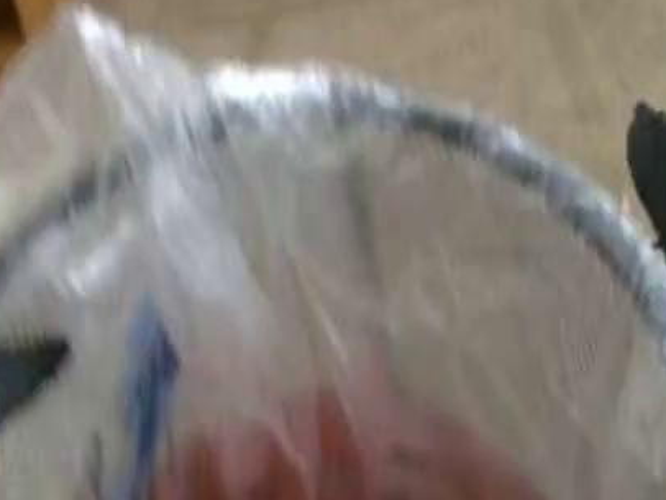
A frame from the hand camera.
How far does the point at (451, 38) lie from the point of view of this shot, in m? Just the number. 1.354
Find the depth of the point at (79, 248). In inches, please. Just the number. 10.7
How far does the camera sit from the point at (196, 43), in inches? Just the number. 59.8
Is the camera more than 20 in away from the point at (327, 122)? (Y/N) N.
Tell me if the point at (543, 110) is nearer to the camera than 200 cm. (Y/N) Y.
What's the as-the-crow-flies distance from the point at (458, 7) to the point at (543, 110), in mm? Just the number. 311
